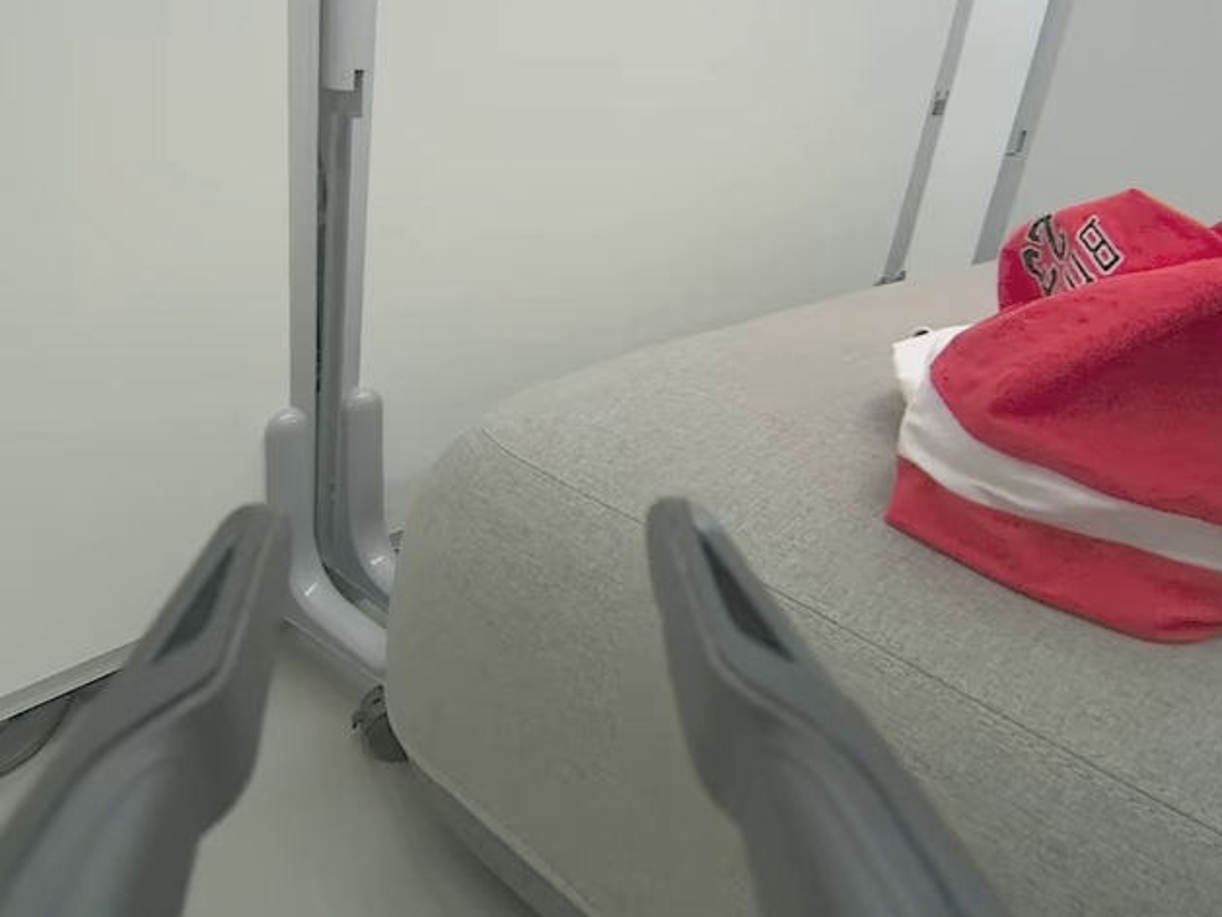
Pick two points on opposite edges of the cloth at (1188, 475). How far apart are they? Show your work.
True size: about 15.7 cm
Opposite edges: (1179, 639), (1203, 225)
Apparent size = sqrt((1203 - 1179)^2 + (639 - 225)^2) = 415 px
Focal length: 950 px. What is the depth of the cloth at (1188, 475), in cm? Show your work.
Distance = focal length * true size / apparent size = 950 * 15.7 / 415 = 35.9 cm
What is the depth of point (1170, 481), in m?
0.34
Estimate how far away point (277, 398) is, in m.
0.76
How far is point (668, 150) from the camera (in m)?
1.00
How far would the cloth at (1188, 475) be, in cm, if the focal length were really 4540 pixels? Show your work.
Distance = focal length * true size / apparent size = 4540 * 15.7 / 415 = 171.8 cm
